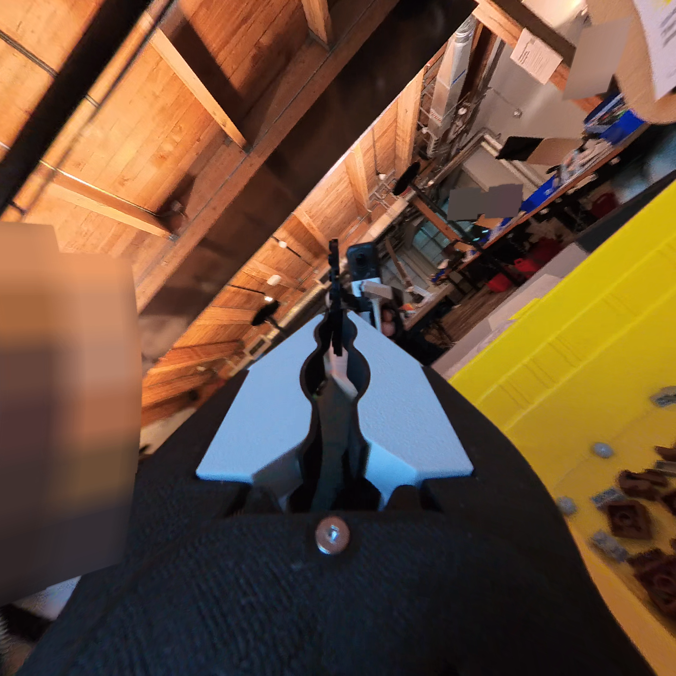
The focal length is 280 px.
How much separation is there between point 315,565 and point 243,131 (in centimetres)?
380.0

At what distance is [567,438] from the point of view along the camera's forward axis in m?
0.203

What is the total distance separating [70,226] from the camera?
253.2cm

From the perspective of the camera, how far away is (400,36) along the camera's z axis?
8.764 feet

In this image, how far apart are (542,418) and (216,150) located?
12.384 ft

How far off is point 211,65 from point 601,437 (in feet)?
11.340

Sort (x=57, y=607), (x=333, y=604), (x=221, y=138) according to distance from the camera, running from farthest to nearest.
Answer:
1. (x=221, y=138)
2. (x=57, y=607)
3. (x=333, y=604)

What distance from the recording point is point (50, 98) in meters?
1.538

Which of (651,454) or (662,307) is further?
(662,307)

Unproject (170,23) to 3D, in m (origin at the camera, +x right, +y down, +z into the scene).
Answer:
(-1.175, -2.210, 1.995)

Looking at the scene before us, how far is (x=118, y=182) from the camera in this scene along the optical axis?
2.544 meters

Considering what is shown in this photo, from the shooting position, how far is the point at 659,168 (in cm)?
178.1

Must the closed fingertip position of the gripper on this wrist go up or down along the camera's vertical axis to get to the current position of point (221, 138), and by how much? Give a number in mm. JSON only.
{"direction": "up", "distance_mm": 2070}

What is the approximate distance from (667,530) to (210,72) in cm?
350.8

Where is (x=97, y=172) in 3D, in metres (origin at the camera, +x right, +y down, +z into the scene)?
(-2.000, -1.378, 2.360)

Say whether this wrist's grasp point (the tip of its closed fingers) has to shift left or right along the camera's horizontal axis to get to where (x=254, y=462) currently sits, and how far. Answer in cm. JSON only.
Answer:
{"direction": "left", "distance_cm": 1.8}

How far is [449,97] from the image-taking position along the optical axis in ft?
13.428

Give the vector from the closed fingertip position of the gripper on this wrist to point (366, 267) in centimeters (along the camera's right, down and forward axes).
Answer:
(4.1, -8.4, 23.9)

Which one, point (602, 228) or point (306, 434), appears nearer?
point (306, 434)

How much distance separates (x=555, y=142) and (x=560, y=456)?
8.315 ft

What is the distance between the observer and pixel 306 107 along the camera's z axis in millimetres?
2842

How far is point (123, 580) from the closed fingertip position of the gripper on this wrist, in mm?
123

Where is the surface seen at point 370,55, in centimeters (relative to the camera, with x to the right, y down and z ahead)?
(31.4, -272.4, 273.1)

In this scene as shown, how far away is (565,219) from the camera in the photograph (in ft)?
8.754

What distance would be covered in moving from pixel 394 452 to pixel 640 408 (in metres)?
0.232

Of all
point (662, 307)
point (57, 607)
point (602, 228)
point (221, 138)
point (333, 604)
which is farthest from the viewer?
point (221, 138)

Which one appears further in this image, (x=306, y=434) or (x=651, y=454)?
(x=651, y=454)
